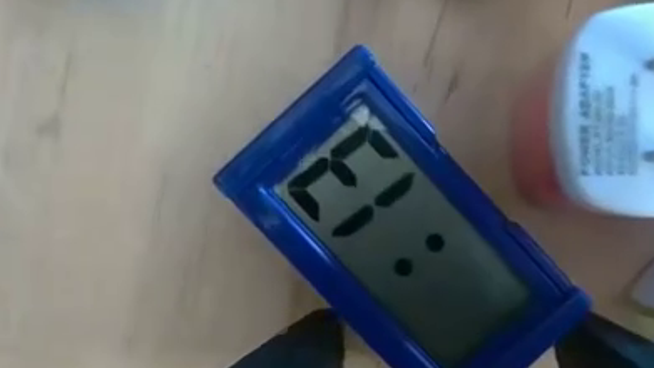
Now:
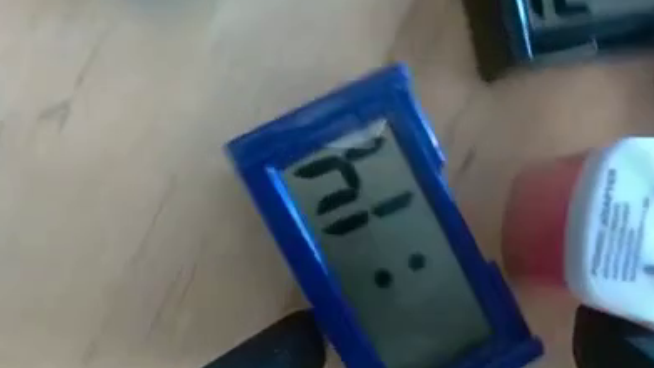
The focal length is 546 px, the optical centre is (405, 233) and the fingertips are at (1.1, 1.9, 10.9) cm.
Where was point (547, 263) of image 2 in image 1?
[547, 179]
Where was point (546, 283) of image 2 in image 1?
[555, 205]
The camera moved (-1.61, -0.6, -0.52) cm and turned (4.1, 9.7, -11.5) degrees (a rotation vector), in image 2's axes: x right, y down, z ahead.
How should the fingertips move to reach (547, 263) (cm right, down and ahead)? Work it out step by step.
Match in image 1: (547, 179)
Lens distortion: small
With the camera's turn undone = (547, 179) rotated by (-4.1, -9.7, 11.5) degrees = (456, 238)
Disparity in x = 456 − 547 = -91 px
Pixels from centre = 456 − 405 = 51 px
Depth = (focal length × move right − pixels from centre × move ahead) / disparity = (546 × (-1.61) − 51 × (-0.52)) / (-91) = (-879.06 − (-26.52)) / (-91) = -852.54 / (-91) = 9.4 cm
Right of the camera = (x − centre x) × depth / focal length = (547 − 405) × 9.4 / 546 = 2.4 cm
Down from the camera = (y − centre y) × depth / focal length = (263 − 233) × 9.4 / 546 = 0.5 cm
From the fingertips = (right, down, depth) − fingertips = (2.4, 0.5, 9.4) − (1.1, 1.9, 10.9) = (1.3, -1.4, -1.5) cm
If I closed now, would that point be between the fingertips? no
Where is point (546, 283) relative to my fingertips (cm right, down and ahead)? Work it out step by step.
Match in image 1: (555, 205)
Lens distortion: small
With the camera's turn undone = (555, 205) rotated by (-4.1, -9.7, 11.5) degrees = (458, 265)
Disparity in x = 458 − 546 = -88 px
Pixels from centre = 458 − 405 = 53 px
Depth = (focal length × move right − pixels from centre × move ahead) / disparity = (546 × (-1.61) − 53 × (-0.52)) / (-88) = (-879.06 − (-27.56)) / (-88) = -851.5 / (-88) = 9.7 cm
Right of the camera = (x − centre x) × depth / focal length = (546 − 405) × 9.7 / 546 = 2.5 cm
Down from the camera = (y − centre y) × depth / focal length = (283 − 233) × 9.7 / 546 = 0.9 cm
From the fingertips = (right, down, depth) − fingertips = (2.5, 0.9, 9.7) − (1.1, 1.9, 10.9) = (1.4, -1.0, -1.2) cm
If I closed now, would that point be between the fingertips? maybe
